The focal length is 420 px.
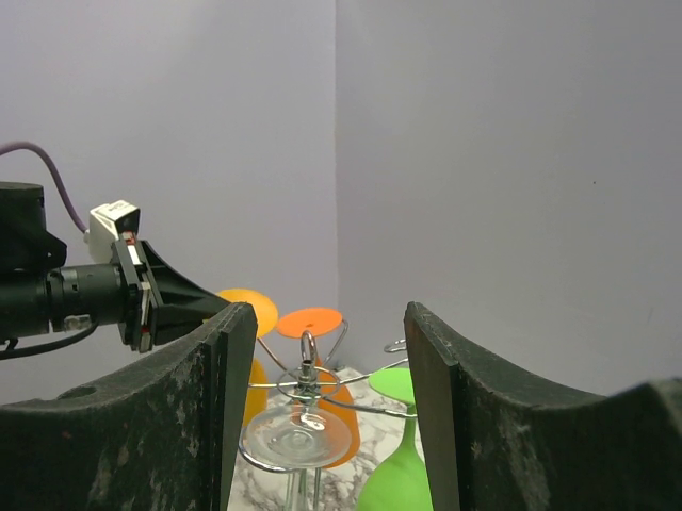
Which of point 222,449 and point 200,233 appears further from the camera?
point 200,233

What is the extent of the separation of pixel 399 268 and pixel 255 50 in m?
0.521

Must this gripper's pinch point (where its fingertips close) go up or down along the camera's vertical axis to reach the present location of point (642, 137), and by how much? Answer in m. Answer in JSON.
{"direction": "up", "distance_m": 0.173}

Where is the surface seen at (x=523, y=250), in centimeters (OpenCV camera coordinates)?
(29.1, -1.3, 67.4)

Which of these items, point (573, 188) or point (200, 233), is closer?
point (573, 188)

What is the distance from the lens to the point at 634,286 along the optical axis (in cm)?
56.7

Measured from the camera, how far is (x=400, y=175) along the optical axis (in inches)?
33.09

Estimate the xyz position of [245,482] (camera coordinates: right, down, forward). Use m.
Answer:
(-0.161, 0.367, 0.677)

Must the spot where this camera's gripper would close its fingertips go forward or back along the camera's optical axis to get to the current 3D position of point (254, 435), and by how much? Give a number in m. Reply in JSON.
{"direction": "forward", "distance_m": 0.128}

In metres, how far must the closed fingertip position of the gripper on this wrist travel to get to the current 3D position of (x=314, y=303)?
0.884

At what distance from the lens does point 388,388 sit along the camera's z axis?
0.329 m

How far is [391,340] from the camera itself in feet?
3.130

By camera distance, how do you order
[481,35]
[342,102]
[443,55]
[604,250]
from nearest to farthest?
[604,250] < [481,35] < [443,55] < [342,102]

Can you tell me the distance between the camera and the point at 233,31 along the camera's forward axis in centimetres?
76.5

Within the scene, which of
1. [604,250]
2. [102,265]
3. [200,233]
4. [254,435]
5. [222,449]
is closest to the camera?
[222,449]

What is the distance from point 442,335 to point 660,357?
621 mm

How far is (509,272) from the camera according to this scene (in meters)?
0.700

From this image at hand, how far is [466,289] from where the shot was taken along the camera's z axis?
0.775m

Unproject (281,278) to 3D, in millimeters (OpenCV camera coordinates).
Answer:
(-141, 45, 943)

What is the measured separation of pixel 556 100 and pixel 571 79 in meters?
0.032

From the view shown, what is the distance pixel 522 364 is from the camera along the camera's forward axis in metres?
0.715

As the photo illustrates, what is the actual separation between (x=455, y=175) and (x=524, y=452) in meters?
0.731

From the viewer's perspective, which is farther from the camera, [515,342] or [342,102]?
[342,102]

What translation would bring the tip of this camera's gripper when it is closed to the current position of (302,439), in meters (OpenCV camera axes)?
(-0.022, 0.100, 0.127)

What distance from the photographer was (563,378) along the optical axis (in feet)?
2.186

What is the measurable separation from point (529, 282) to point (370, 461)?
1.346 feet

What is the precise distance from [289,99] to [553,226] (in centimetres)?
56.9
